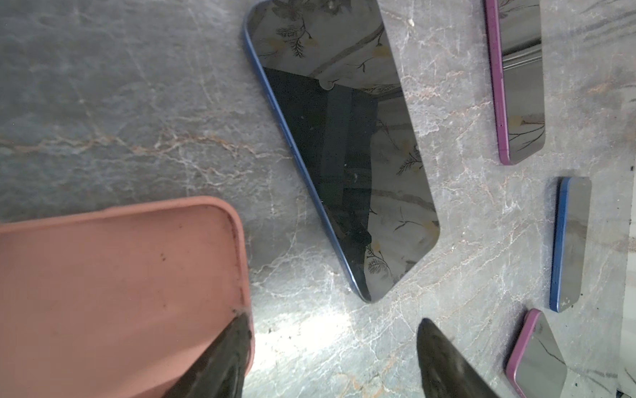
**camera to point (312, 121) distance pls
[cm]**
Point (312, 121) sits 11.1 centimeters from the camera.

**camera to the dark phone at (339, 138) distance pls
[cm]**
The dark phone at (339, 138) sits 11.8 centimeters from the camera.

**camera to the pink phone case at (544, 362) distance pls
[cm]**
The pink phone case at (544, 362) sits 24.7 centimeters from the camera.

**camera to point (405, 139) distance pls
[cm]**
Point (405, 139) sits 13.5 centimeters from the camera.

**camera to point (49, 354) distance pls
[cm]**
Point (49, 354) sits 8.5 centimeters from the camera.

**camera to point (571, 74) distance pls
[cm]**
Point (571, 74) sits 25.2 centimeters from the camera.

